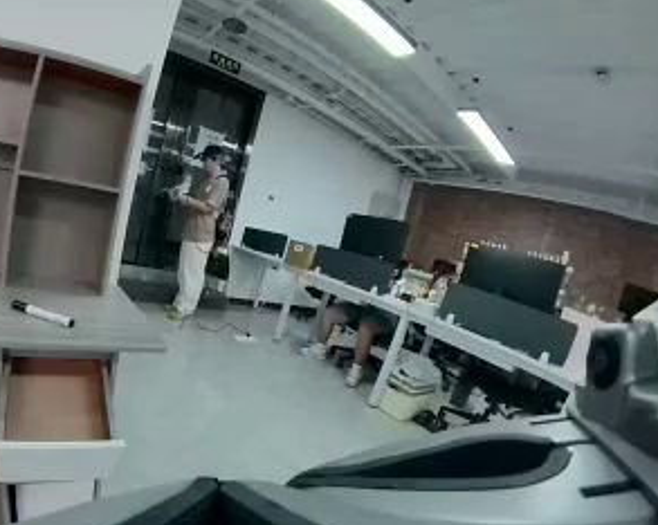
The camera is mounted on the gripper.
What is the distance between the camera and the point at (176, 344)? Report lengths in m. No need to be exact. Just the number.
2.25
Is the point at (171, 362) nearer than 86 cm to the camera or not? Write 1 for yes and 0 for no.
0
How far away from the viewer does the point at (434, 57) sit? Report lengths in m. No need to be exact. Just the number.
3.09
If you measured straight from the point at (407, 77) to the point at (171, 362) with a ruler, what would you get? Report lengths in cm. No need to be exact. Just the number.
355
